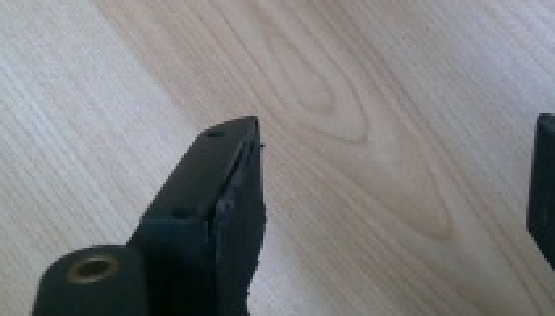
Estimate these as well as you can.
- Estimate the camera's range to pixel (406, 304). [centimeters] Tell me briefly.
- It's about 15.8 centimeters away.
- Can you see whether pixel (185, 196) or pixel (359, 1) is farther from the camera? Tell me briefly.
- Farther: pixel (359, 1)
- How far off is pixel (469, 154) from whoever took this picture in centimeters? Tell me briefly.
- Approximately 16.1 centimeters.
